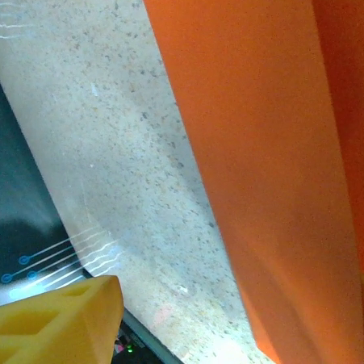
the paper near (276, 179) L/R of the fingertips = right
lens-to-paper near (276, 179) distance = 114 mm
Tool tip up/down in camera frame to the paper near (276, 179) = up
